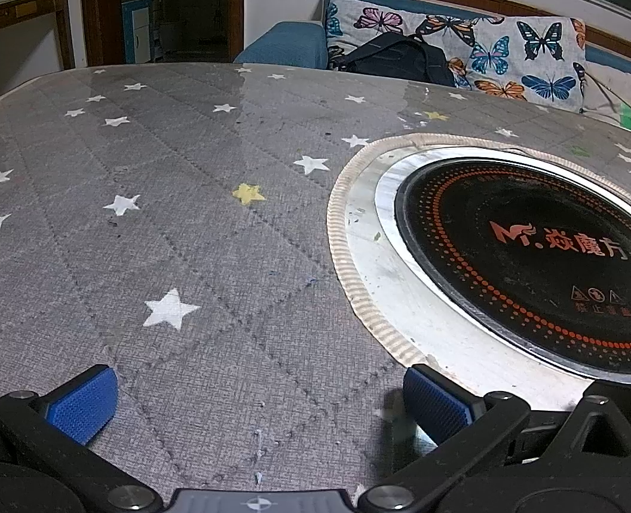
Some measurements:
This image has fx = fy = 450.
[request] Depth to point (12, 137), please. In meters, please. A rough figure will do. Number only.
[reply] 0.32
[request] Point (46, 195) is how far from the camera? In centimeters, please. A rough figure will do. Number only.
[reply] 25
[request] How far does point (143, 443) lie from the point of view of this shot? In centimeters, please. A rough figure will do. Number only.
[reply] 13
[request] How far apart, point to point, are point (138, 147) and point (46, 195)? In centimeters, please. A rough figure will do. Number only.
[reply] 8
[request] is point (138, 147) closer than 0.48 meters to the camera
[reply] Yes.
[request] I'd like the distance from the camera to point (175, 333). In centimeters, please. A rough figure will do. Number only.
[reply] 17
